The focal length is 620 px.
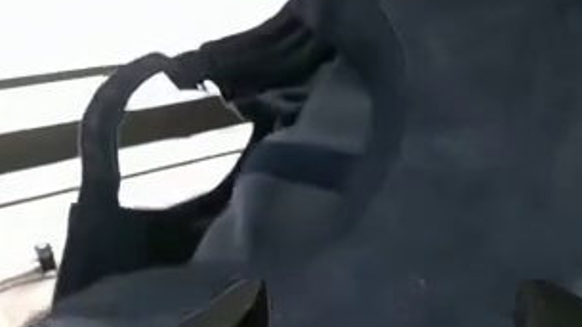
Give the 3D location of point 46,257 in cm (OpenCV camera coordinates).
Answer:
(-69.2, 26.9, 181.4)

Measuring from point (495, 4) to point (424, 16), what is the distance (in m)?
0.023

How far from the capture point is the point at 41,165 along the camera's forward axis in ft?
3.520

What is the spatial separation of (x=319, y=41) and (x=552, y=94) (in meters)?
0.101

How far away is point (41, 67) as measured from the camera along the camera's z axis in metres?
1.058

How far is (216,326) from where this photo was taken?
84 millimetres

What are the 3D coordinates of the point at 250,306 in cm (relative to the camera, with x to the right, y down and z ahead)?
(-0.6, 2.1, 9.1)

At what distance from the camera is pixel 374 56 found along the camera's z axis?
0.695 feet

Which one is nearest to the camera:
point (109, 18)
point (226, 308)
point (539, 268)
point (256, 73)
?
point (226, 308)

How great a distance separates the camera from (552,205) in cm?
15.6

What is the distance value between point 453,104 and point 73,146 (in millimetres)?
995

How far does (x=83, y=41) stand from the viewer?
1109mm

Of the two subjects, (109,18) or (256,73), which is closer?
(256,73)

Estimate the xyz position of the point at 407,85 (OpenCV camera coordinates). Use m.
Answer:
(0.038, -0.025, 0.199)

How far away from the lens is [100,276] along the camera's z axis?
0.241 meters

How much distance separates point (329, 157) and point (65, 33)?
99.0cm

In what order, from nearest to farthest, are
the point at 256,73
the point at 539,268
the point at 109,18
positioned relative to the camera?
the point at 539,268
the point at 256,73
the point at 109,18

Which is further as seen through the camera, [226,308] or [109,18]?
[109,18]

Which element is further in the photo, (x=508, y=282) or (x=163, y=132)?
(x=163, y=132)

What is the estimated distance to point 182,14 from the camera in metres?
1.224

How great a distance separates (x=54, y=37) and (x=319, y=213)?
992 millimetres

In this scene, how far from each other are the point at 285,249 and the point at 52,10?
1016 mm

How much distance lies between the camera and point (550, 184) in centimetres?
15.9
